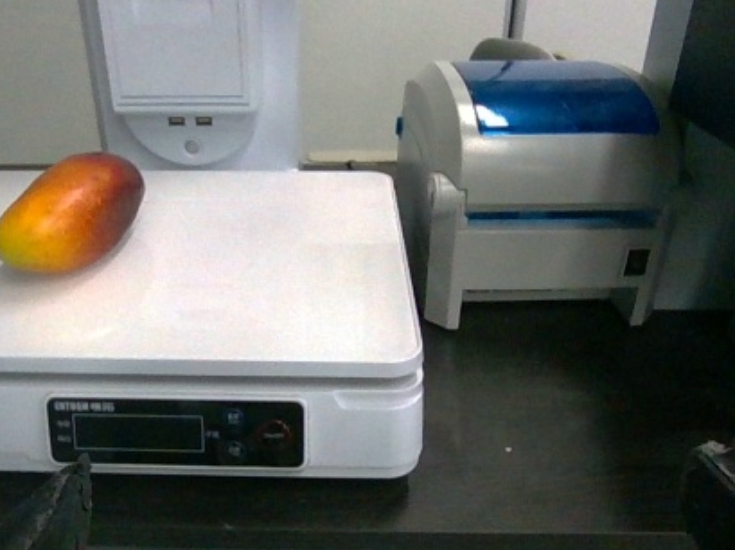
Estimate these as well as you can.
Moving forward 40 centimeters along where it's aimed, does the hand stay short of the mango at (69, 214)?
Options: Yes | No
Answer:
No
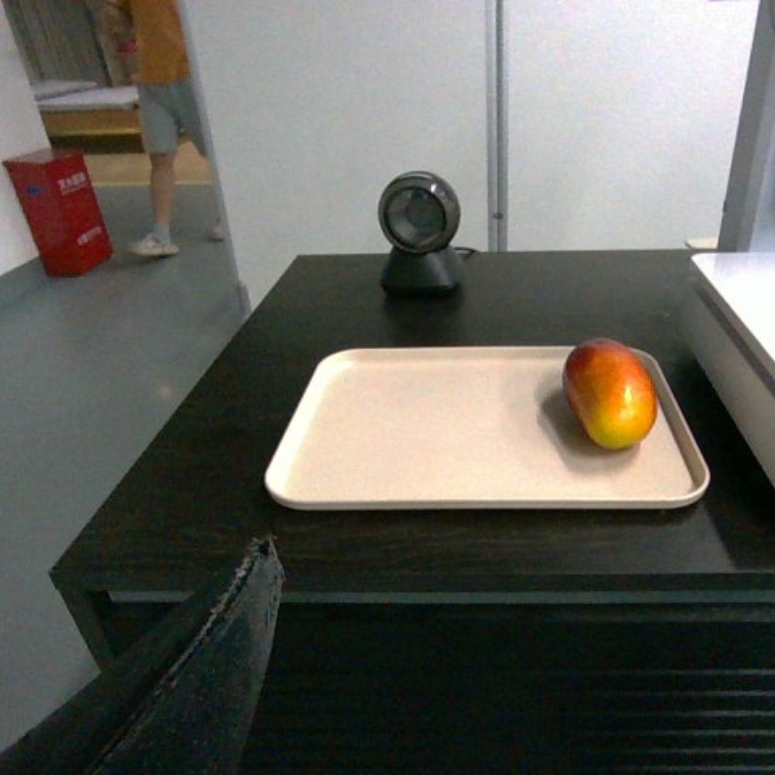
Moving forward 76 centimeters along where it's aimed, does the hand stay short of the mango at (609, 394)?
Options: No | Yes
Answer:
No
